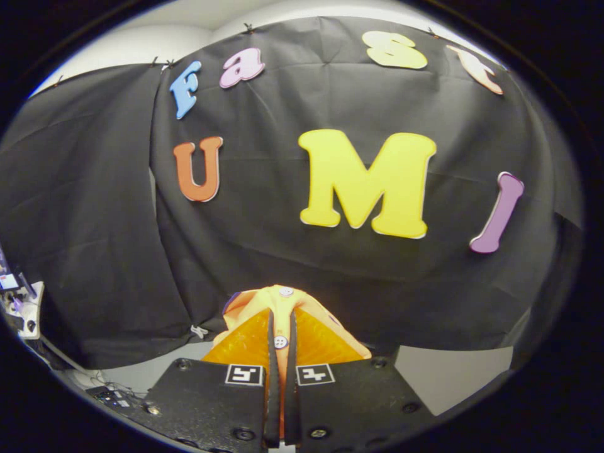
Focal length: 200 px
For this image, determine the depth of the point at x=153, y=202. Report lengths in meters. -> About 0.872 m.
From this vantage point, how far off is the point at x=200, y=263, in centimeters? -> The point at x=200, y=263 sits about 91.3 cm away.
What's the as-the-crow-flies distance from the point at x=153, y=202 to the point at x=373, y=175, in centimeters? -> It comes to 105.3 cm.
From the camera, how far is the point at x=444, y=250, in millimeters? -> About 489 mm.
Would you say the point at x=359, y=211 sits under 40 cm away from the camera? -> nope
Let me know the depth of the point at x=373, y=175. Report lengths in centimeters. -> The point at x=373, y=175 sits about 48.8 cm away.
